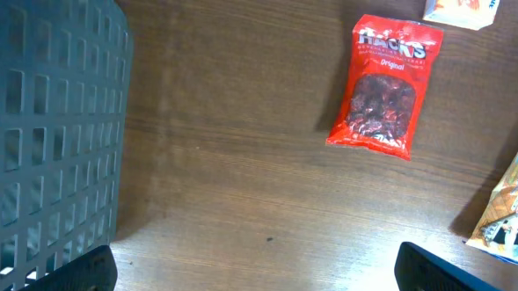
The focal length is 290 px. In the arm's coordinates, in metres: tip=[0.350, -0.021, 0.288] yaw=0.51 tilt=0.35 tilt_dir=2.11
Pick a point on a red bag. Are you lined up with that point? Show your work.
Red bag: pixel (396, 45)
Where the gripper would land: (259, 159)
Gap right in the image ≈ 0.166 m
Gap up in the image ≈ 0.145 m
Image right, in the arm's axes = (cos(yaw), sin(yaw)) = (cos(0.51), sin(0.51)) = (0.873, 0.488)
Image up, in the arm's axes = (-sin(yaw), cos(yaw)) = (-0.488, 0.873)
Move = gap right × image right + gap up × image up = 0.166 × (0.873, 0.488) + 0.145 × (-0.488, 0.873) = (0.074, 0.208) m
New position = tip + move = (0.350, -0.021) + (0.074, 0.208) = (0.424, 0.187) m
Length of the move = √(0.074² + 0.208²) = 0.221 m
Lined up (within 0.02 m)? 0.221 ≥ 0.02, so no
